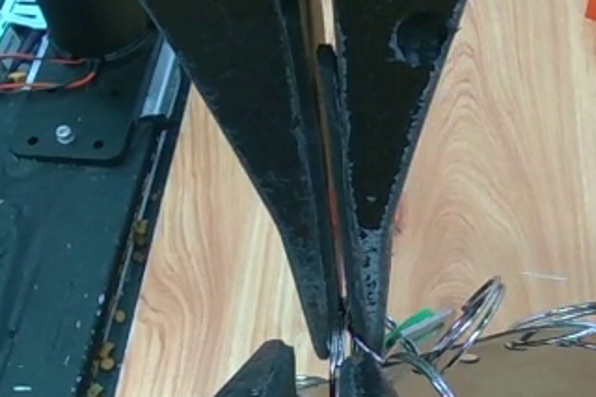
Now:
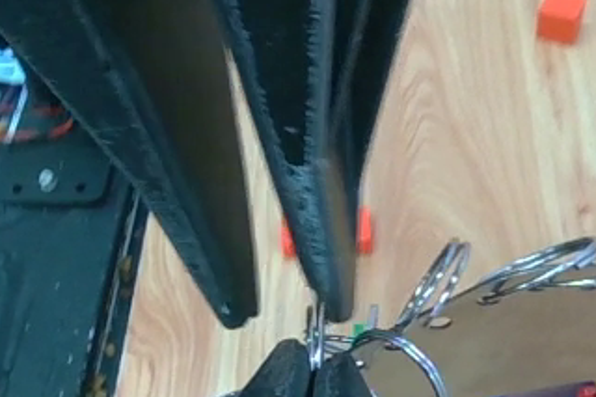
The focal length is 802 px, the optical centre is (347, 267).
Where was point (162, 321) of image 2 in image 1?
[176, 290]
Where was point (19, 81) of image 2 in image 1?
[41, 26]
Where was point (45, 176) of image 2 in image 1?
[62, 129]
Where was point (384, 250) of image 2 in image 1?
[413, 231]
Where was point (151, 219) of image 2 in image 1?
[170, 182]
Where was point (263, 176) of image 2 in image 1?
hidden
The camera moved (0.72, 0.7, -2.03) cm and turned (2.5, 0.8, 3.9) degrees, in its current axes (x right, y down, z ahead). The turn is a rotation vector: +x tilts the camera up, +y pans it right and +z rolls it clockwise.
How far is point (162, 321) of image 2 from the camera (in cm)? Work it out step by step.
Same point in image 1: (176, 290)
Lens distortion: small
Corrected for the turn = (176, 290) rotated by (-2.5, -0.8, -3.9) degrees = (167, 337)
Disparity in y = 337 - 321 = 16 px
Pixels from centre = 337 - 267 = 70 px
Depth = (focal length × move down - pixels from centre × move ahead) / disparity = (802 × 0.7 - 70 × (-2.03)) / 16 = (561.4 - (-142.1)) / 16 = 703.5 / 16 = 44.0 cm
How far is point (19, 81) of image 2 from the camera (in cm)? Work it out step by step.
Same point in image 1: (41, 26)
Lens distortion: small
Corrected for the turn = (41, 26) rotated by (-2.5, -0.8, -3.9) degrees = (17, 84)
Disparity in y = 84 - 81 = 3 px, too small to triangulate
Estimated depth ≈ 55.0 cm
